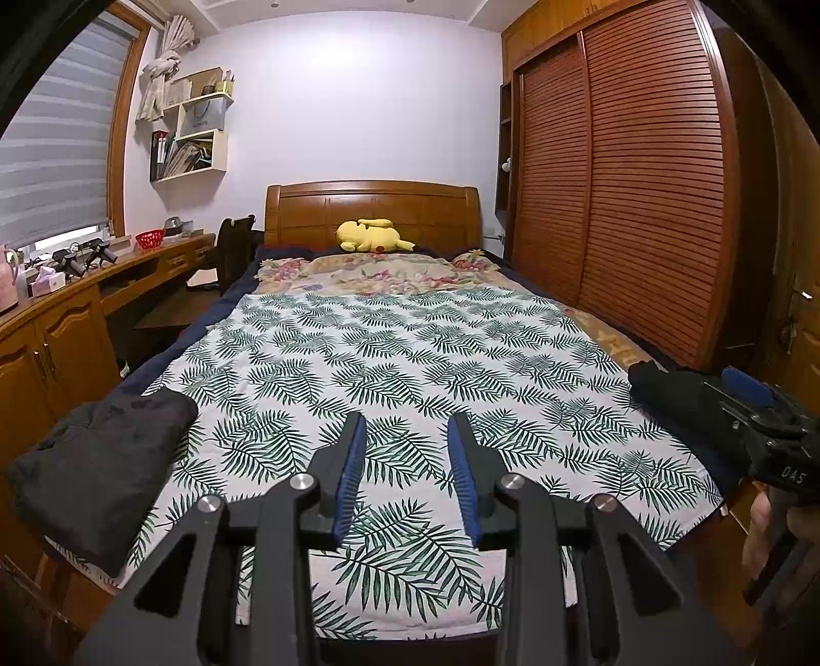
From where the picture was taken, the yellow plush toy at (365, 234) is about 1.787 metres away.
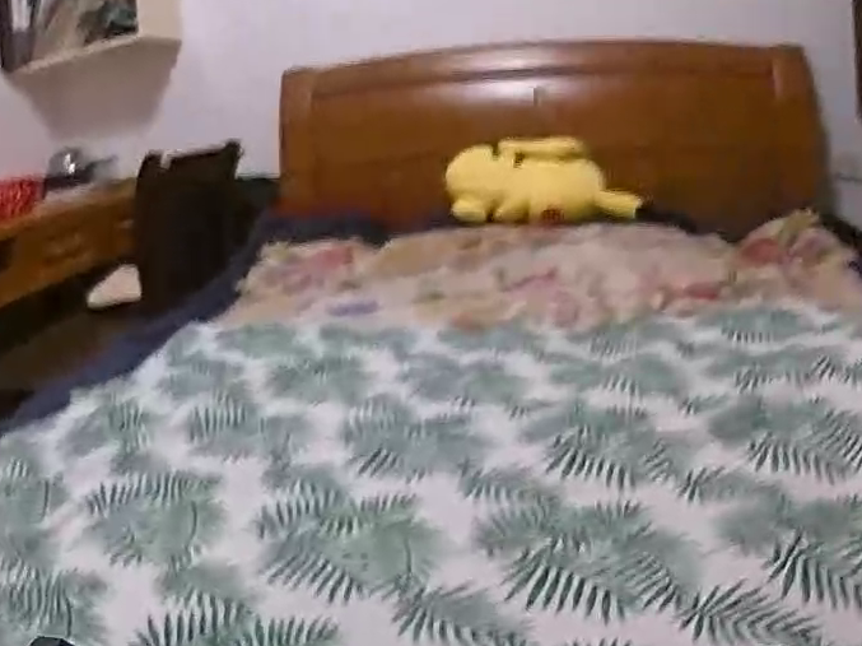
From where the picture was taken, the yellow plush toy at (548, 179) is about 1.794 metres away.
